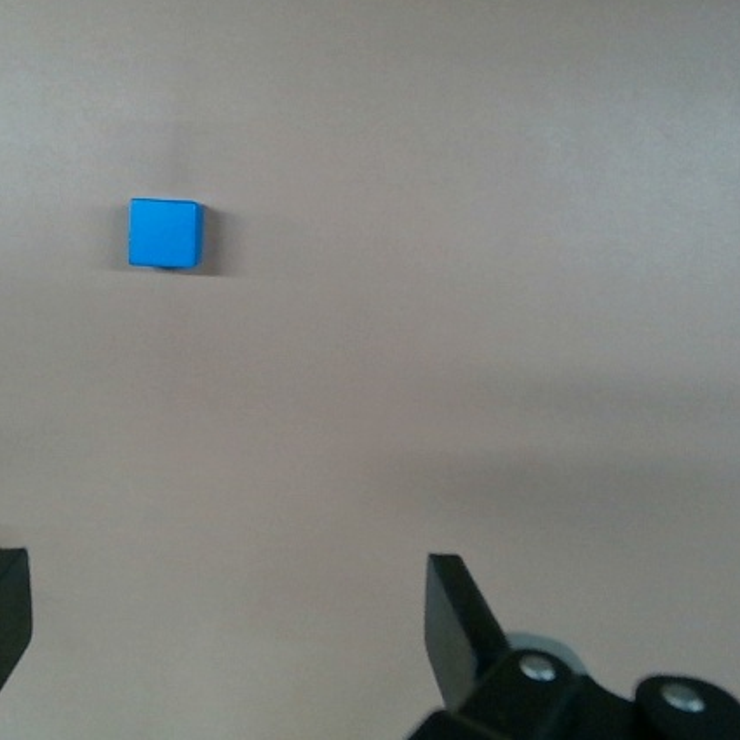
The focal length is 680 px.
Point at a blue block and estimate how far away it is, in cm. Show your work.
Location: (164, 227)
Opposite edges: (129, 233), (202, 233)
Size in the image = 202 - 129 = 73 px
Real size ≈ 5.3 cm
Depth = focal length * real size / size in the image = 680 * 5.3 / 73 = 49.4 cm
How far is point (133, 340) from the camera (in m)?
0.556
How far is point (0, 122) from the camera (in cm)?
53.3
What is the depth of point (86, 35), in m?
0.522
